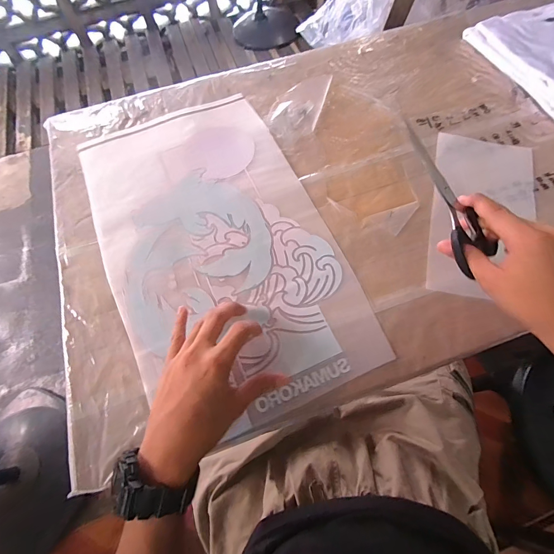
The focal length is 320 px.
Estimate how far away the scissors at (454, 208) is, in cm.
29.6
